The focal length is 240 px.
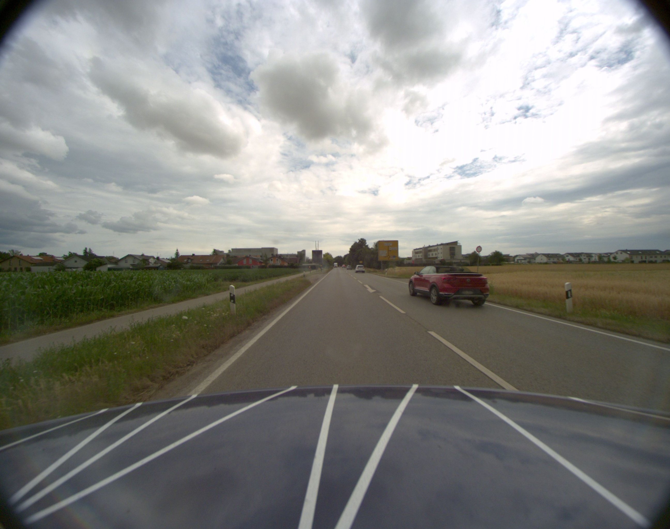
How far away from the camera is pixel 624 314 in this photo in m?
6.58

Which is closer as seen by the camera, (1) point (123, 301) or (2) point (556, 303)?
(2) point (556, 303)

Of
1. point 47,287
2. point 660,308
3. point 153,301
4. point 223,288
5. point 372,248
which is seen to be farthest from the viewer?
point 372,248

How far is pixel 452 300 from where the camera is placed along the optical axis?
7.29m

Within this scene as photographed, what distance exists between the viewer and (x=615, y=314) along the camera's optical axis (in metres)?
6.83

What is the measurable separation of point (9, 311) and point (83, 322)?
5.14 ft

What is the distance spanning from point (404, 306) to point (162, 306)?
35.7 feet

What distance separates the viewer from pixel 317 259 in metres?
45.4

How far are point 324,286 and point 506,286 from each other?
12.7m

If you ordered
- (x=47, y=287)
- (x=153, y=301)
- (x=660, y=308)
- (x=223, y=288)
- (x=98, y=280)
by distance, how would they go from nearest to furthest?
(x=660, y=308), (x=47, y=287), (x=98, y=280), (x=153, y=301), (x=223, y=288)

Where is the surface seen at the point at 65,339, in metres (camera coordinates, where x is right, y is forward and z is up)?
(-7.24, 6.30, -1.95)

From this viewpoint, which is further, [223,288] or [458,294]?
[223,288]

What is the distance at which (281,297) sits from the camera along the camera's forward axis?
1096cm

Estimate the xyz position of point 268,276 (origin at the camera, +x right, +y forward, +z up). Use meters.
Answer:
(-9.38, 32.36, -1.27)

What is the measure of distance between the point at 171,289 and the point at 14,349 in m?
7.42

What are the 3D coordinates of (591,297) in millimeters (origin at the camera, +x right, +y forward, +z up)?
(8400, 7734, -1015)

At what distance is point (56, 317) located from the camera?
838 centimetres

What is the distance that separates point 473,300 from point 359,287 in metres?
10.1

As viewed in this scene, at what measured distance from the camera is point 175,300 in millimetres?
12215

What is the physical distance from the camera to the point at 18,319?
22.5 ft

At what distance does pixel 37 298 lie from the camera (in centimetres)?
724

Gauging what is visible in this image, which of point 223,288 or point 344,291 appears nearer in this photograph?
point 344,291

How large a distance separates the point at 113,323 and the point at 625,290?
17.7 meters
